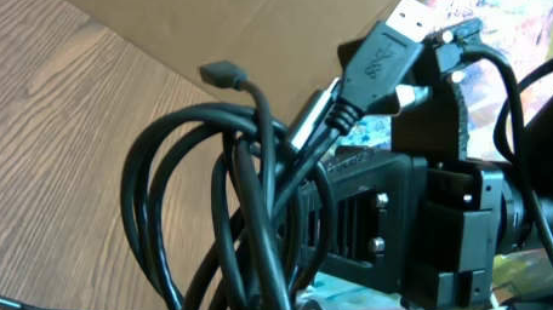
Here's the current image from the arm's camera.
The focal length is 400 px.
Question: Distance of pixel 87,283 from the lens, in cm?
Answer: Roughly 43.9 cm

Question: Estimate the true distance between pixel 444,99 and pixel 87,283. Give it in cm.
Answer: Roughly 42.0 cm

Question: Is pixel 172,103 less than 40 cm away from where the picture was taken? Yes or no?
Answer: No

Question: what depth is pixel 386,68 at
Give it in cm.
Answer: Roughly 16.3 cm

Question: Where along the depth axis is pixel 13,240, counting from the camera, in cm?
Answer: Roughly 41.8 cm

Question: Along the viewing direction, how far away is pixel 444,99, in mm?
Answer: Roughly 192 mm

